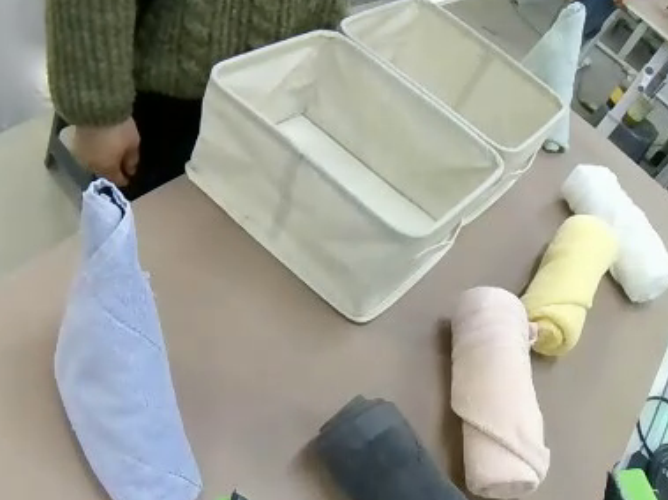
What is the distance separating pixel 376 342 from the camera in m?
0.658

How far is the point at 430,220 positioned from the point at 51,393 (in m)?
0.490

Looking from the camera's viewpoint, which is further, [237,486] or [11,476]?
[237,486]

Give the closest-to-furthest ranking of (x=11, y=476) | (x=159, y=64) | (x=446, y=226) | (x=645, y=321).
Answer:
1. (x=11, y=476)
2. (x=446, y=226)
3. (x=159, y=64)
4. (x=645, y=321)

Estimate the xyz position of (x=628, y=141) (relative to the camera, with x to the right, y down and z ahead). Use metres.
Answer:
(1.244, -0.486, 2.513)

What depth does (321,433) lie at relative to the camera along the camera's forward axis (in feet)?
1.712

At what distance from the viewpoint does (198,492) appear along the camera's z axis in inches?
19.14

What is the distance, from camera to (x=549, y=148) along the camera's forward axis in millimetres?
1019

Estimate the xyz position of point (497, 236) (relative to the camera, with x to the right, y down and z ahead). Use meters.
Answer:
(0.217, -0.020, 0.833)

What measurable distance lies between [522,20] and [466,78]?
3451 millimetres

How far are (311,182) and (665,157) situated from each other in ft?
9.311

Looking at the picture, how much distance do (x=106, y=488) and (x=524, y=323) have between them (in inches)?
17.35

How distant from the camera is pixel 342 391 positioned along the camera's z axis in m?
0.609

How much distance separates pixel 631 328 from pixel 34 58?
6.909 ft

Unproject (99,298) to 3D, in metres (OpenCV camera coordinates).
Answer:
(-0.161, 0.031, 0.419)

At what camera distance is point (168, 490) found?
0.455 meters

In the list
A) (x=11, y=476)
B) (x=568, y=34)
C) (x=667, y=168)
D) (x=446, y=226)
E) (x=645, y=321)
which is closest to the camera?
(x=11, y=476)

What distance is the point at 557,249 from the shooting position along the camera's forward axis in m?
0.765

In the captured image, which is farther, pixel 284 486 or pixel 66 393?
pixel 284 486

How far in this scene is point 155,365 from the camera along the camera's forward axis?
452mm

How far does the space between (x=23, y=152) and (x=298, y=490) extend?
1.635 m

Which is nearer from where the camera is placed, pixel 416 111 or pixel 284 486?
pixel 284 486

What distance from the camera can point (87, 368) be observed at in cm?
44.1
